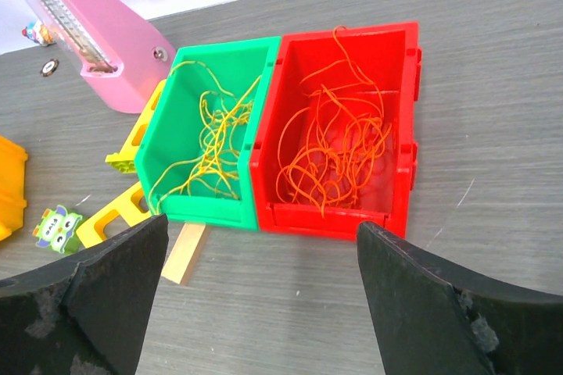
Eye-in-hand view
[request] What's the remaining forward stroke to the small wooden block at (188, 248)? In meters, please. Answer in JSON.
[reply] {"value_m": 0.087}
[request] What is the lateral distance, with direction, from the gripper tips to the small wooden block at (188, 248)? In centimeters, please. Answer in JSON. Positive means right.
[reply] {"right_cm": -7.6}
